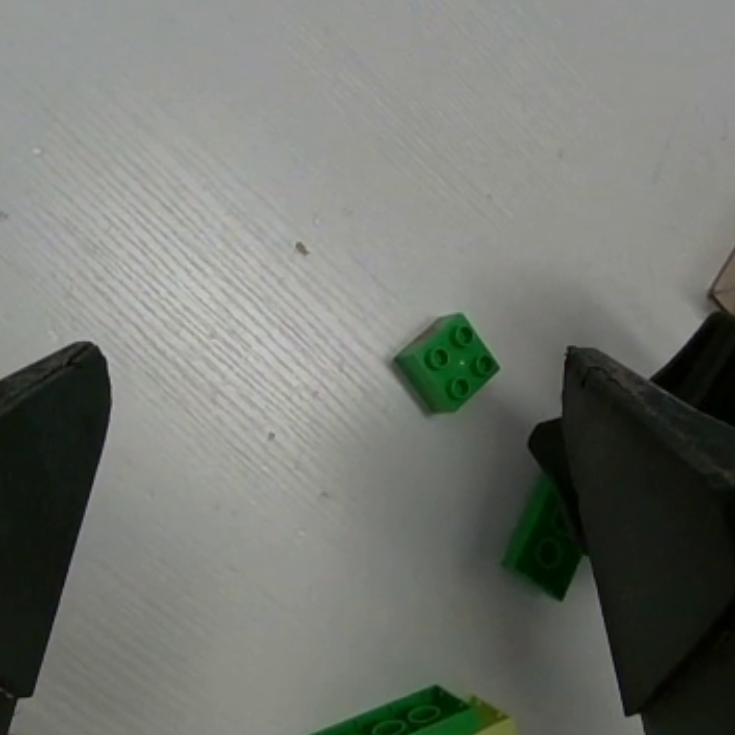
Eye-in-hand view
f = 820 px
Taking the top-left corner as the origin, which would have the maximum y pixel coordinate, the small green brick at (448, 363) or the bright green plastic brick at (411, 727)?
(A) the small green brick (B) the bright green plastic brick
B

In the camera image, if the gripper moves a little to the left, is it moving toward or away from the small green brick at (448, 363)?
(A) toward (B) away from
B

